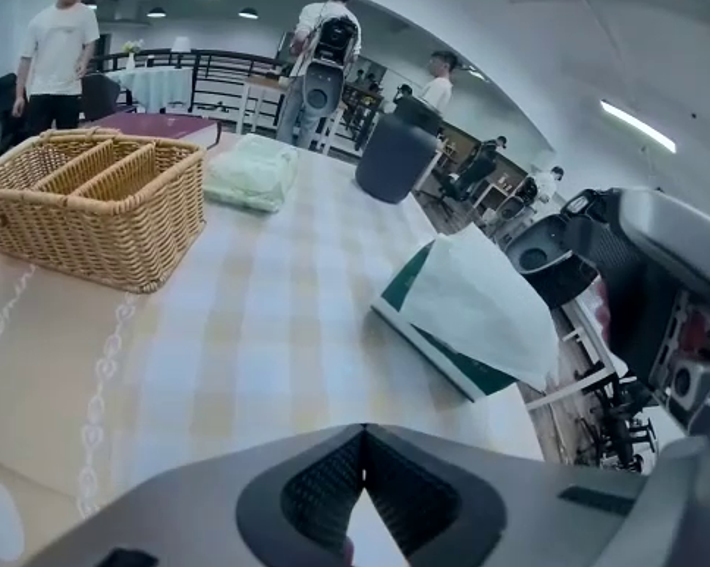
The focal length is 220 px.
1. If you measured from the camera, would the pale green tissue pack seen at (250,173) or the spot seen at (477,311) be closer?
the spot seen at (477,311)
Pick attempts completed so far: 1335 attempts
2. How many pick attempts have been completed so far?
1335 pick attempts have been completed so far.
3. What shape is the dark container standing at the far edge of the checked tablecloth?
Roughly cylindrical
4. I'd like the distance from the camera to the spot at pixel (550,166). (in millimeters)
around 3526 millimeters
5. The spot at pixel (464,304) is how far from the camera (millimeters)?
around 191 millimeters
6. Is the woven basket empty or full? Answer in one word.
Empty
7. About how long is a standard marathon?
About 42 kilometres
8. how far away is the pale green tissue pack seen at (250,173) from the spot seen at (477,311)
(in millimeters)
around 303 millimeters
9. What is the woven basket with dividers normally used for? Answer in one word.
Storage
